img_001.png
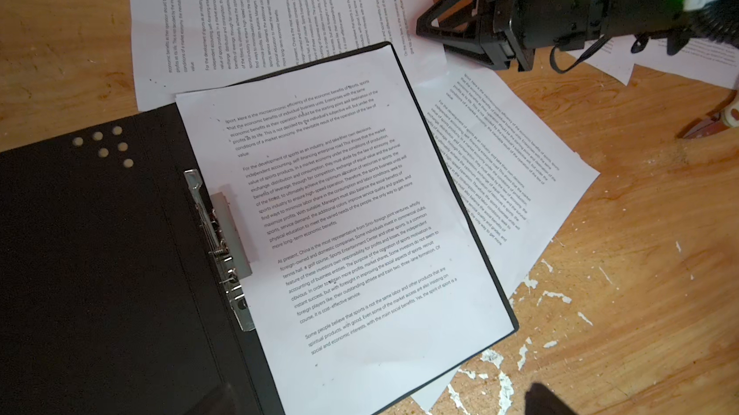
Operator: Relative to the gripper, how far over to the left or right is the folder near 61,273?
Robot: 245mm left
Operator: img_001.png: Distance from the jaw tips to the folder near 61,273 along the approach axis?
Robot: 135mm
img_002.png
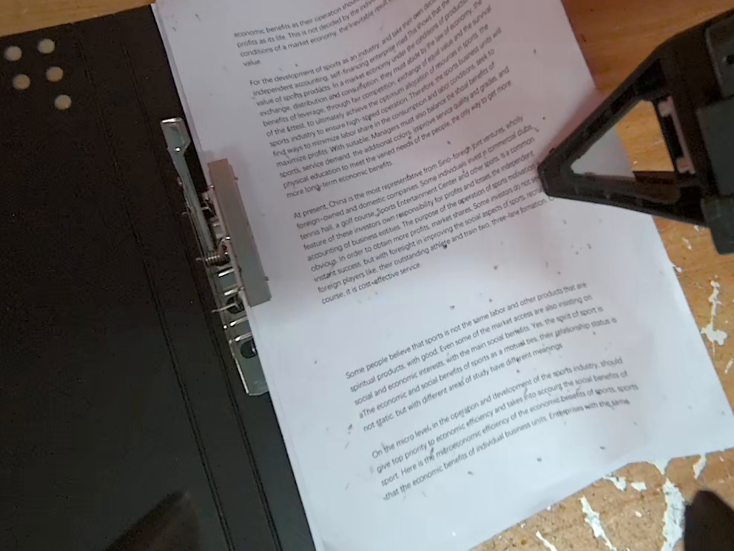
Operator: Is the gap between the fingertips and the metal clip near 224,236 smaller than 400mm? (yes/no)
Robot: yes
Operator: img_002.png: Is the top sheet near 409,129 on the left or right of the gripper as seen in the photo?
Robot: left
